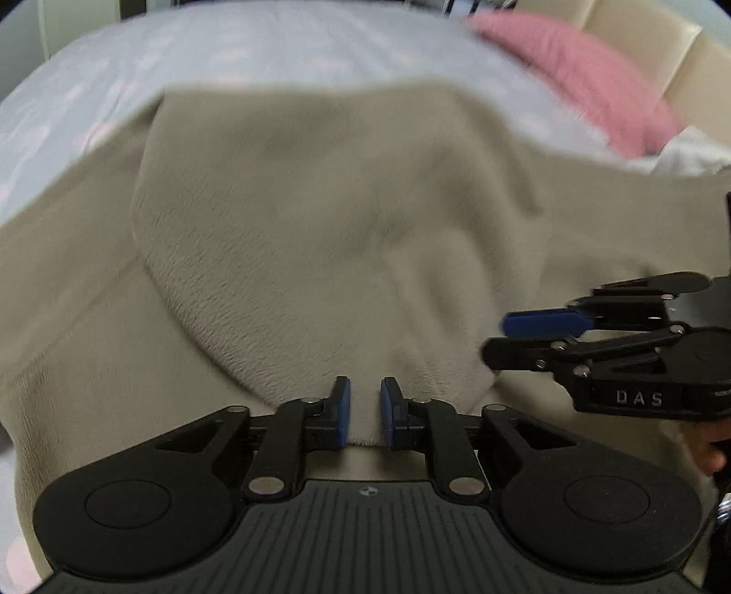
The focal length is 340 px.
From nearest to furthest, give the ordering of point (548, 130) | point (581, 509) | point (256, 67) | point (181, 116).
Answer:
point (581, 509) → point (181, 116) → point (256, 67) → point (548, 130)

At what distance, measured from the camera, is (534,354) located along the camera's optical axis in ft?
0.451

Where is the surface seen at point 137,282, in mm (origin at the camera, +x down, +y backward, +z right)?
(-15, -176, -142)

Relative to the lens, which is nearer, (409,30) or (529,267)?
(529,267)

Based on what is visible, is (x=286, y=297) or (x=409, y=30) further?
(x=409, y=30)

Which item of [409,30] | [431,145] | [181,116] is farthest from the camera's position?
[409,30]

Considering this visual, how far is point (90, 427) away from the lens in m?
0.132

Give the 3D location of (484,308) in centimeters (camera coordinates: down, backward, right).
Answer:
(0.1, -18.7, 6.6)

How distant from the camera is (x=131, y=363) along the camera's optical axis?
0.508 feet

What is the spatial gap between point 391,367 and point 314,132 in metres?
0.152

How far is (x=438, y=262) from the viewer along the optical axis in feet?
0.624

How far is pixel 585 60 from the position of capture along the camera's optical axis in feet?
1.874

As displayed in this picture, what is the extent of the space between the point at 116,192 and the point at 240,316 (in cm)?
17.1

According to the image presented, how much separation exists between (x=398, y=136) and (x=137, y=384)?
222mm

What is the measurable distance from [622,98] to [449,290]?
0.845 metres

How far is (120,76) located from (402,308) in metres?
0.612

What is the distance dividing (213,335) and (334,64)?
48.2 centimetres

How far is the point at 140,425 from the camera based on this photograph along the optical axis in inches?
5.63

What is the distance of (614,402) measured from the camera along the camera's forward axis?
9.8 centimetres

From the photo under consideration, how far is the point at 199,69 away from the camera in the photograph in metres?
0.377

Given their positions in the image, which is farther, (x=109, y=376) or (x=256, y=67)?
(x=256, y=67)

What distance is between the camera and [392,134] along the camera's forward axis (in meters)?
0.211

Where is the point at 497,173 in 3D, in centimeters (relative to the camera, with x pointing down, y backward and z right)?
(-9.2, -21.2, 9.0)
